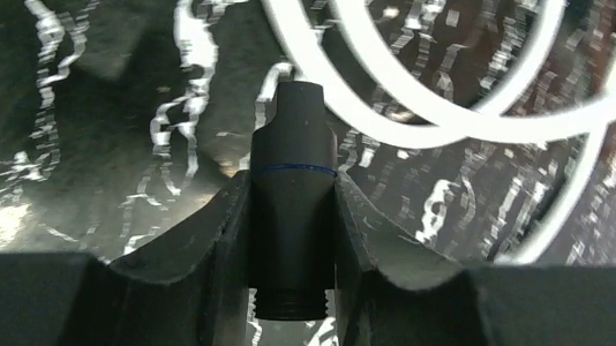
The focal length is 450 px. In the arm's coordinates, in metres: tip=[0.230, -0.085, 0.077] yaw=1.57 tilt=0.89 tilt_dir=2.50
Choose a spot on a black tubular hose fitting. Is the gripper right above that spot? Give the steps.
Black tubular hose fitting: at (293, 149)
Spot straight below the gripper: (201, 141)
Gap right in the image ≈ -0.013 m, after correcting for the viewing angle (in raw pixels, the point is right of the landing spot)
Gap up in the image ≈ 0.018 m
Image right, in the arm's axes = (cos(yaw), sin(yaw)) = (cos(1.57), sin(1.57)) = (0.001, 1.000)
Image up, in the arm's axes = (-sin(yaw), cos(yaw)) = (-1.000, 0.001)
Move = gap right × image right + gap up × image up = -0.013 × (0.001, 1.000) + 0.018 × (-1.000, 0.001) = (-0.018, -0.013) m
Target = tip + move = (0.230, -0.085) + (-0.018, -0.013) = (0.212, -0.098) m
Length of the move = √((-0.018)² + (-0.013)²) = 0.022 m
Lined up (within 0.02 m)? 0.022 ≥ 0.02, so no
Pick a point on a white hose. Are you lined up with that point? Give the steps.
White hose: at (458, 122)
Spot straight below the gripper: (201, 141)
Gap right in the image ≈ 0.130 m
Gap up in the image ≈ 0.003 m
Image right, in the arm's axes = (cos(yaw), sin(yaw)) = (cos(1.57), sin(1.57)) = (0.001, 1.000)
Image up, in the arm's axes = (-sin(yaw), cos(yaw)) = (-1.000, 0.001)
Move = gap right × image right + gap up × image up = 0.130 × (0.001, 1.000) + 0.003 × (-1.000, 0.001) = (-0.003, 0.130) m
Target = tip + move = (0.230, -0.085) + (-0.003, 0.130) = (0.227, 0.045) m
Length of the move = √((-0.003)² + 0.130²) = 0.130 m
Lined up (within 0.02 m)? 0.130 ≥ 0.02, so no
